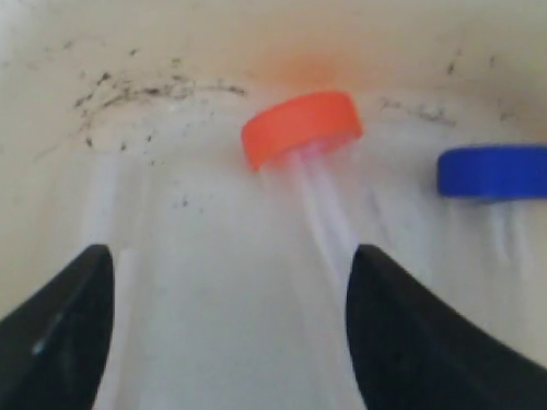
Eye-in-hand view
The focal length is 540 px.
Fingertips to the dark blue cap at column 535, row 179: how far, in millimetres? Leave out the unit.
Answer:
84
